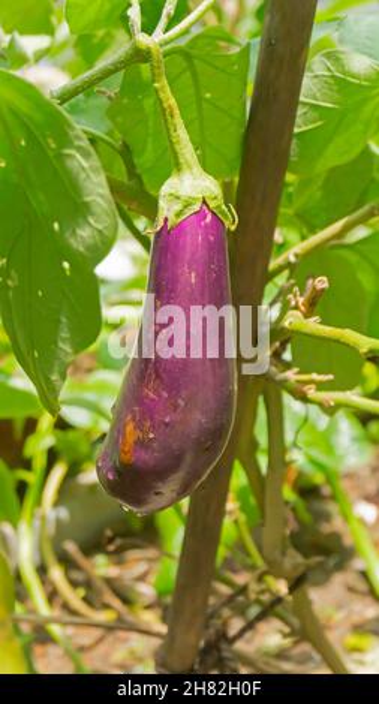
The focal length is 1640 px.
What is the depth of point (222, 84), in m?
0.923
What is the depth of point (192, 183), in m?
0.784
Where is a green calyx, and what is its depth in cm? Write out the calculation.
Pixel: (183, 156)
Endpoints: (147, 36), (228, 228)
Size in the image = √((228 − 147)² + (228 − 36)²) = 208 px
Actual size ≈ 9.9 cm
Distance from the camera = focal length × actual size ÷ size in the image = 1640 × 9.9 ÷ 208 = 78.1 cm
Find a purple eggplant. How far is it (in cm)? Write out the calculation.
Pixel: (179, 385)
Endpoints: (149, 511), (205, 205)
Size in the image = √((205 − 149)² + (511 − 205)²) = 311 px
Actual size ≈ 14.8 cm
Distance from the camera = focal length × actual size ÷ size in the image = 1640 × 14.8 ÷ 311 = 78.0 cm
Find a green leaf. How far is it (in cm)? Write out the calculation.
Pixel: (198, 104)
Endpoints: (137, 167), (246, 45)
Size in the image = √((246 − 137)² + (167 − 45)²) = 164 px
Actual size ≈ 9.2 cm
Distance from the camera = focal length × actual size ÷ size in the image = 1640 × 9.2 ÷ 164 = 92.0 cm
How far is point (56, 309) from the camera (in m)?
0.848
